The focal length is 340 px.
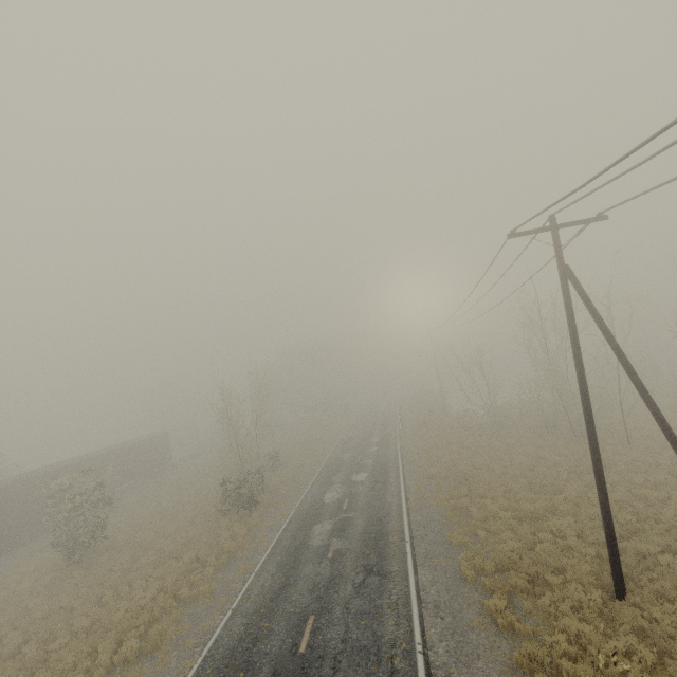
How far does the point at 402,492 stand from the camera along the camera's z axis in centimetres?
2170

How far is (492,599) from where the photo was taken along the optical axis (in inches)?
416

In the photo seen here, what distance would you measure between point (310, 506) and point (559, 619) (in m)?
15.2

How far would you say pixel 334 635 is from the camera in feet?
36.1

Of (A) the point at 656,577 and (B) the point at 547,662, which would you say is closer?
(B) the point at 547,662

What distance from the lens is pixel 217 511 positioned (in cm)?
2438

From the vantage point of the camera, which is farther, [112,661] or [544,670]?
[112,661]

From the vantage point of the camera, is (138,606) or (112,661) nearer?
(112,661)

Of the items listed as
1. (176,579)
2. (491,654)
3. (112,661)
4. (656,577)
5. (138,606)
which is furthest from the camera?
(176,579)

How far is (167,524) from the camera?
2427 centimetres

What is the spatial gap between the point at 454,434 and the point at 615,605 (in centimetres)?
2367

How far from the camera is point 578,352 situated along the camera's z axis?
1095 cm

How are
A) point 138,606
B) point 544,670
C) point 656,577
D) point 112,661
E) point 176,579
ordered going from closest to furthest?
point 544,670, point 656,577, point 112,661, point 138,606, point 176,579

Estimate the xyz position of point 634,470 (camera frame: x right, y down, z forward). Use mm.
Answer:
(16118, 7179, 18453)

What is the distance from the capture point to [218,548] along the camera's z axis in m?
19.4

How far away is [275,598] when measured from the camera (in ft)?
44.4

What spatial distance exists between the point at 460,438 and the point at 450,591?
66.1 ft
